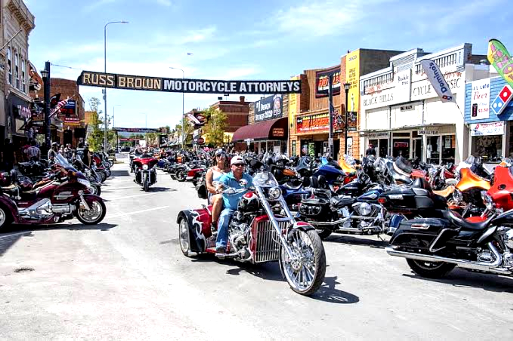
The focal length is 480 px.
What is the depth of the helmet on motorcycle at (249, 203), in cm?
610.5
